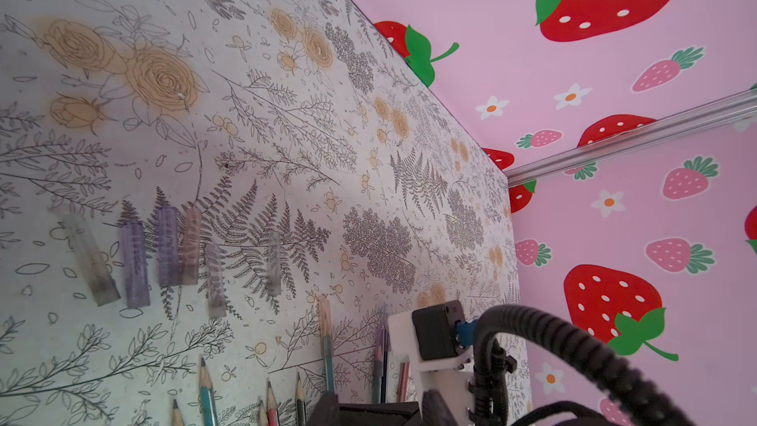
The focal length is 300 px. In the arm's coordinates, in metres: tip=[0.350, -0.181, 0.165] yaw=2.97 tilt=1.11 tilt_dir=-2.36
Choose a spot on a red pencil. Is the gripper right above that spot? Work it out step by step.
Red pencil: at (272, 398)
Where the gripper would land: (207, 376)
Offset right in the image ≈ 0.047 m
Offset up in the image ≈ -0.016 m
Image right, in the arm's axes = (cos(yaw), sin(yaw)) = (cos(2.97), sin(2.97)) = (-0.985, 0.171)
Image up, in the arm's axes = (-sin(yaw), cos(yaw)) = (-0.171, -0.985)
Move = offset right × image right + offset up × image up = 0.047 × (-0.985, 0.171) + (-0.016) × (-0.171, -0.985) = (-0.044, 0.024) m
Goal = tip + move = (0.350, -0.181) + (-0.044, 0.024) = (0.306, -0.157) m
Distance to move = √((-0.044)² + 0.024²) = 0.050 m
Lined up (within 0.02 m)? 0.050 ≥ 0.02, so no
